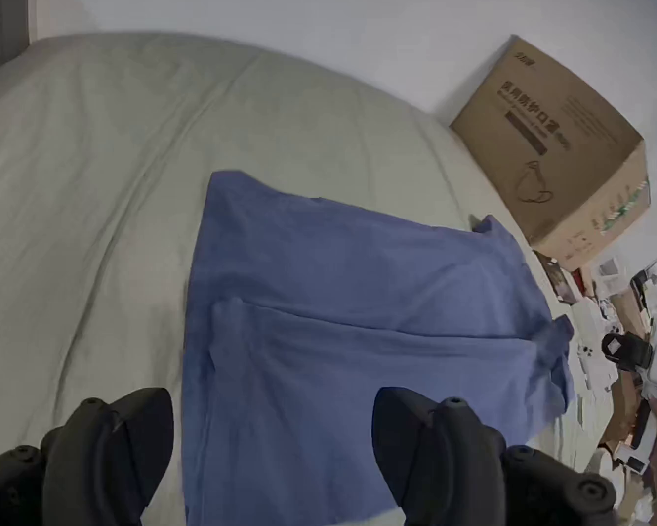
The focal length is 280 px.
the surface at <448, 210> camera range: 0.494 m.
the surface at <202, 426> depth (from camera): 0.154 m.
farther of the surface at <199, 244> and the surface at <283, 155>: The surface at <283, 155>.
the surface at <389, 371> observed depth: 0.248 m.
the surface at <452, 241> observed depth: 0.417 m.
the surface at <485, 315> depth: 0.375 m.
